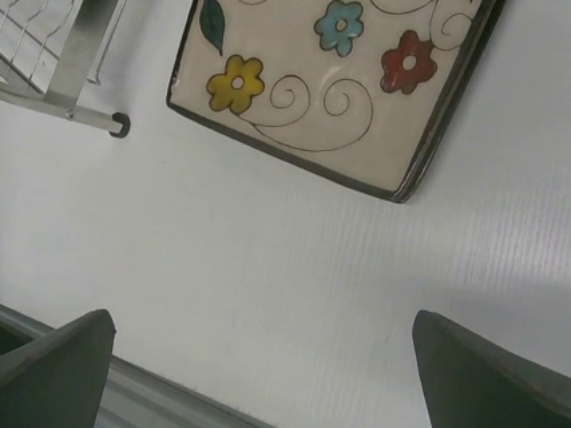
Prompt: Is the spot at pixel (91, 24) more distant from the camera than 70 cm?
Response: No.

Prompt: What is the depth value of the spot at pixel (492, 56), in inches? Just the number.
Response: 12.5

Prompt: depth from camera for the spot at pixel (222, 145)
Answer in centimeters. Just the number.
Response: 42.2

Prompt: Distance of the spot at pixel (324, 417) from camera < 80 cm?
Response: Yes.

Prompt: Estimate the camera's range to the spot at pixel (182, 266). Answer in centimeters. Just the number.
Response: 43.8

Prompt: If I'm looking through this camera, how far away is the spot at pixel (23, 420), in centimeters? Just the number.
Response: 9.2

